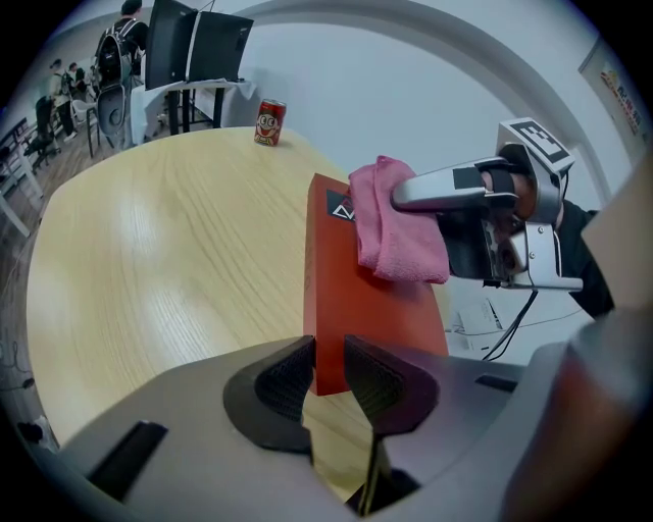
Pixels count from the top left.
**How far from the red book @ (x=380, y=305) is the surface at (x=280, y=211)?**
15.9 centimetres.

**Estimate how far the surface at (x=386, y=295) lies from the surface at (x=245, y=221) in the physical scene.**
16.9 centimetres.

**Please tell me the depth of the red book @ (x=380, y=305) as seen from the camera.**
13.7 centimetres.

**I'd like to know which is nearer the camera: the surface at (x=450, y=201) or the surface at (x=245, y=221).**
The surface at (x=450, y=201).

